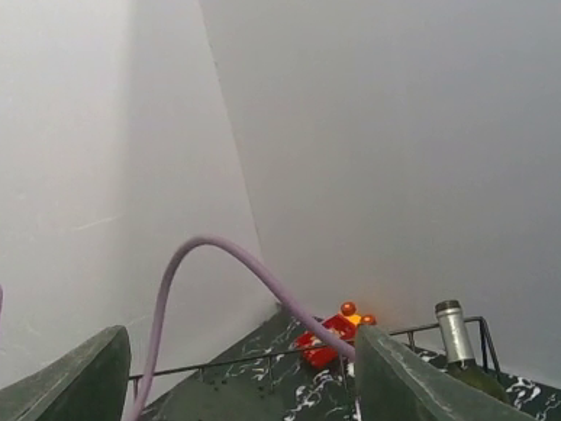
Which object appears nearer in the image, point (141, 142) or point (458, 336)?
point (458, 336)

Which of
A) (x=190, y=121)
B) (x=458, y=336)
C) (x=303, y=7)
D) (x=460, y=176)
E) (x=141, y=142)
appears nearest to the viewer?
(x=458, y=336)

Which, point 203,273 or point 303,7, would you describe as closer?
point 303,7

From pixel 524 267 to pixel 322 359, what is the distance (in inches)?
14.27

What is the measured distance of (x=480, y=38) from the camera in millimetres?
746

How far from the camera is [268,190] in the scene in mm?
1124

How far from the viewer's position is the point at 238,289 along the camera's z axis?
3.848 ft

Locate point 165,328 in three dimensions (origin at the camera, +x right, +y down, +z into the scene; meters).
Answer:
(-0.217, 0.223, 1.051)

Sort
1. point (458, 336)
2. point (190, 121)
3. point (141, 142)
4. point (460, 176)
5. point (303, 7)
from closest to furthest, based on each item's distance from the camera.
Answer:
1. point (458, 336)
2. point (460, 176)
3. point (303, 7)
4. point (141, 142)
5. point (190, 121)

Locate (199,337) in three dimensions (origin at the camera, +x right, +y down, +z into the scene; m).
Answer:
(-0.162, 0.253, 1.110)

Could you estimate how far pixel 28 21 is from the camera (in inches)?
33.05

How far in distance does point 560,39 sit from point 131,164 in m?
0.66

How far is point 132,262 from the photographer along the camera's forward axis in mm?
990

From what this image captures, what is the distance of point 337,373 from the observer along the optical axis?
949mm

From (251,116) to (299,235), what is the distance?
24.3 centimetres

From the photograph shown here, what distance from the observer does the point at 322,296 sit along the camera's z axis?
1.12 metres

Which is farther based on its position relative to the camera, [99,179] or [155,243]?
[155,243]

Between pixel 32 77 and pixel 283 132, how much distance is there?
42.6 centimetres

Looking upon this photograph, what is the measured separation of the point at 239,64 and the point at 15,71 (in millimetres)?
391

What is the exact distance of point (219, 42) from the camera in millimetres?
1067

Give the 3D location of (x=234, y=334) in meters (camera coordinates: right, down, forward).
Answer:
(-0.098, 0.261, 1.176)

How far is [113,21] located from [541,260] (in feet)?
2.44

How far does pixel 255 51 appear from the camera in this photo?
101.4 centimetres
